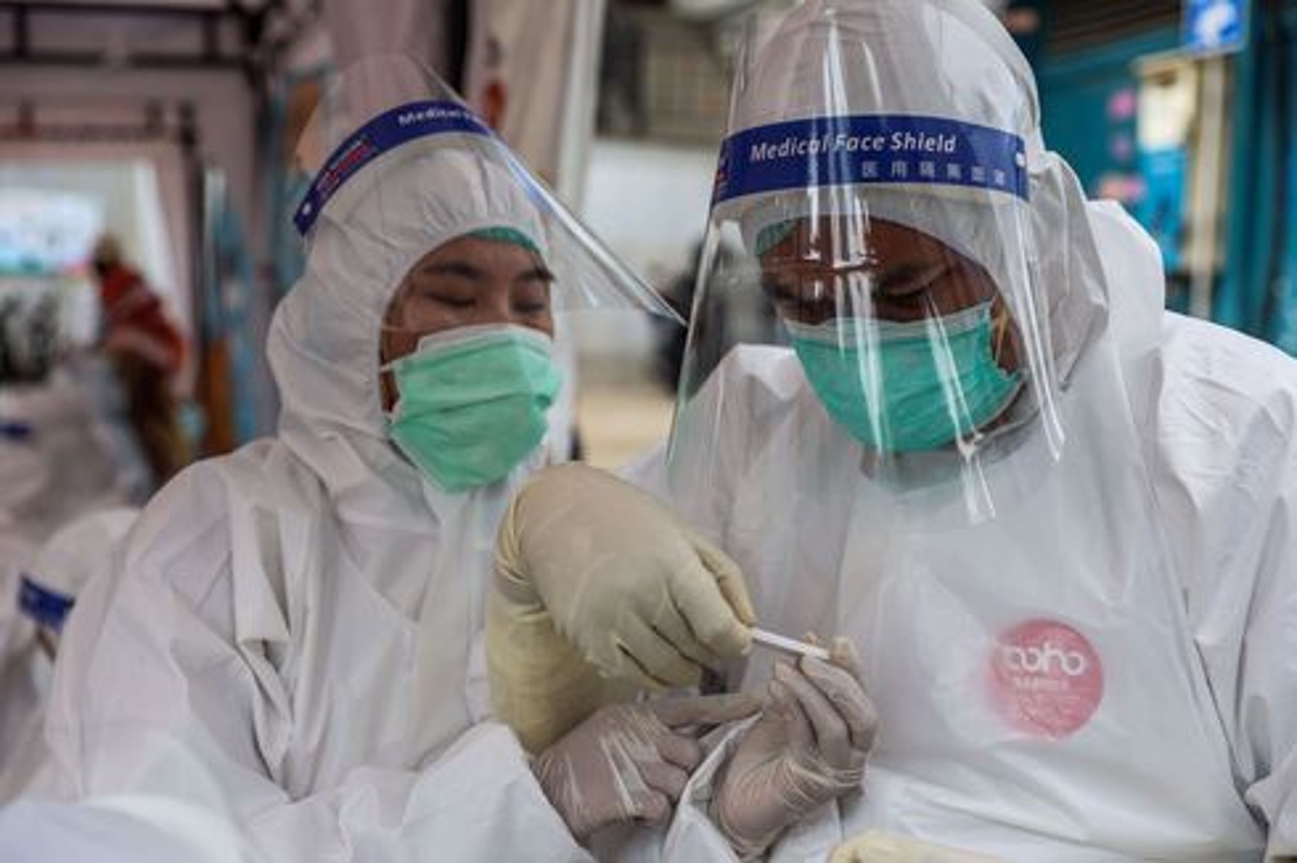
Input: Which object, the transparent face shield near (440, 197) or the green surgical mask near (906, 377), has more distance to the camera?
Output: transparent face shield
